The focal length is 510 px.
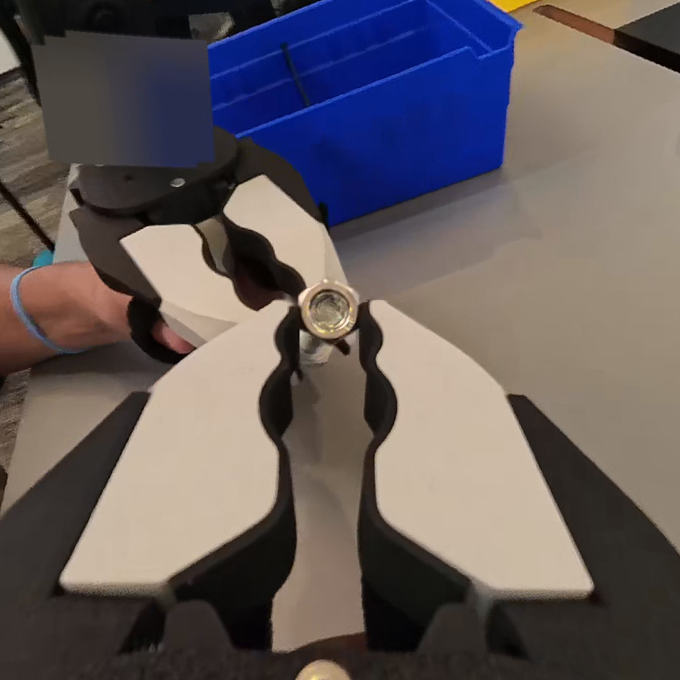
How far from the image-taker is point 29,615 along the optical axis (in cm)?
5.8

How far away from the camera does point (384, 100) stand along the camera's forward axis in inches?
13.25

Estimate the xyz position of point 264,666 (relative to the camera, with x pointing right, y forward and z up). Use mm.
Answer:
(-8, 51, -33)

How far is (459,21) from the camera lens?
415 millimetres

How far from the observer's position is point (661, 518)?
217 mm

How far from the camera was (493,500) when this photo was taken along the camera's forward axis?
7.4 centimetres

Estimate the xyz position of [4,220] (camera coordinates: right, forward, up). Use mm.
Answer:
(-1665, 2475, 596)

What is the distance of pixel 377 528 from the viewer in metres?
0.070

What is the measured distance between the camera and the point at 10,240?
7.530 feet

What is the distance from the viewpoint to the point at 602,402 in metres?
0.257

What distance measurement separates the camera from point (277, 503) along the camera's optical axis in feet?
0.239

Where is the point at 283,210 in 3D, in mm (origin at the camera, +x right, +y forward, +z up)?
(-23, 206, 53)

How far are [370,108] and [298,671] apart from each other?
1.127ft
